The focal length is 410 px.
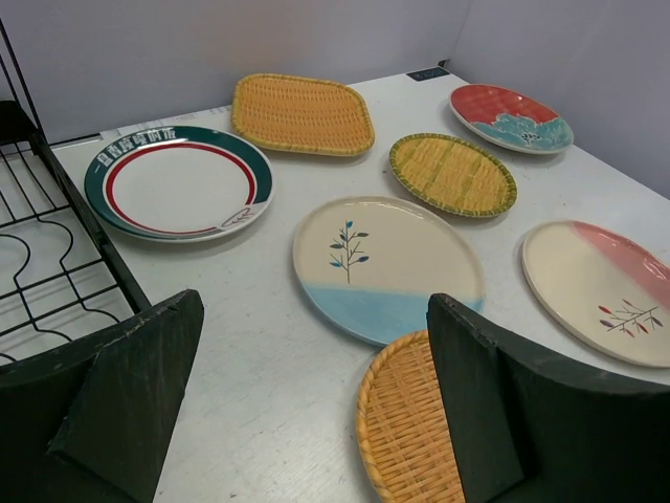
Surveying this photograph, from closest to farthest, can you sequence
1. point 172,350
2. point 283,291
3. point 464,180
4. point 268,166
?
point 172,350 → point 283,291 → point 268,166 → point 464,180

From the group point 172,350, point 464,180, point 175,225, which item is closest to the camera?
point 172,350

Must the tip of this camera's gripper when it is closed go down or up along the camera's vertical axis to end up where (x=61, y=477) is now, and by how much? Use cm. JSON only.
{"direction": "down", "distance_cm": 2.4}

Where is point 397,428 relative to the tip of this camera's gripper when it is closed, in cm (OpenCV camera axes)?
(5.9, 11.6, 16.4)

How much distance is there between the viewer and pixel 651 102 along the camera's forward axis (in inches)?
26.08

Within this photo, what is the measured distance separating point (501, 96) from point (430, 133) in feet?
0.832

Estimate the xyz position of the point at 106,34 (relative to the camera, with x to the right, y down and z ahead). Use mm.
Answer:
(-258, -258, 474)

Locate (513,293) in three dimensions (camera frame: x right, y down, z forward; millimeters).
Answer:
(205, 43, 450)

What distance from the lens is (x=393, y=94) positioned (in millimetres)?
728

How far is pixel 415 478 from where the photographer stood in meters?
0.292

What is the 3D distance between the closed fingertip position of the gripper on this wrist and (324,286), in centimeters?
25.2

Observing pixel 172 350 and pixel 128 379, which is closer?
pixel 128 379

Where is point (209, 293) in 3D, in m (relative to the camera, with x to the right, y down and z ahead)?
(-0.109, 0.036, 0.383)

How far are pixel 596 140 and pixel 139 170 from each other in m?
0.765

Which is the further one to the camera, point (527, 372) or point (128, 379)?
point (128, 379)

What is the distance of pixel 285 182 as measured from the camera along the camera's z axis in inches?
20.15

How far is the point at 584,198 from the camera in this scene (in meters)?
0.609

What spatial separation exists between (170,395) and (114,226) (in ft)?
1.050

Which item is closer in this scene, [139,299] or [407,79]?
[139,299]

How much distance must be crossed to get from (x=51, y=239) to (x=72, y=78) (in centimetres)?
21.9

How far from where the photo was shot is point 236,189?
484 millimetres

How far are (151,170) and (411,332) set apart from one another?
34.9 centimetres

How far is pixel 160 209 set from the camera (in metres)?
0.445

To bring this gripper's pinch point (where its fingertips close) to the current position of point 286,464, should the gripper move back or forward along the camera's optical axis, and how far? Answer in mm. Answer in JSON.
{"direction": "forward", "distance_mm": 147}

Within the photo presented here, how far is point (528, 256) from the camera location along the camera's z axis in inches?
19.10

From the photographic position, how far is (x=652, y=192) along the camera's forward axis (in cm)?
65.5

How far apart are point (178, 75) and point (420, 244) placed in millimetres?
400
